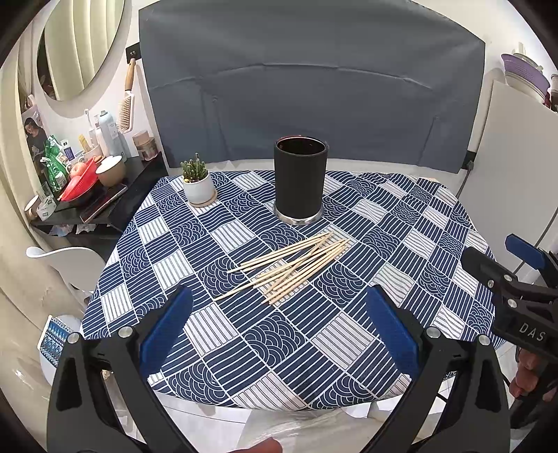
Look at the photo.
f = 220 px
Along the viewing direction, how far away is the point at [400, 198] in centimeters?
Answer: 52.1
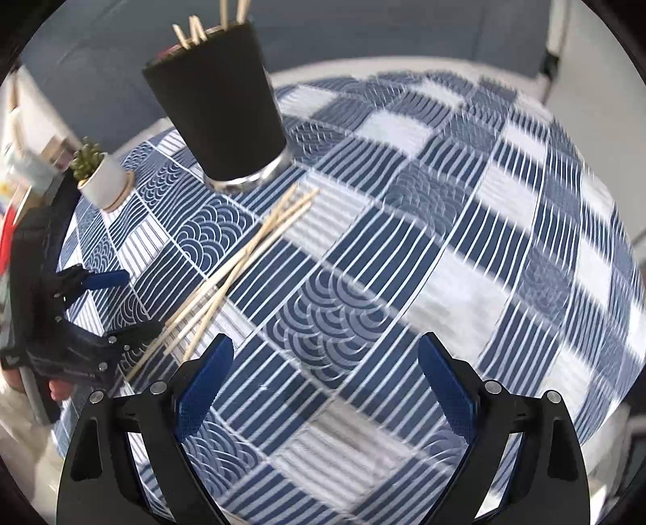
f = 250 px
Along the viewing direction, how far away is the point at [184, 415] in centimeters?
Answer: 6.2
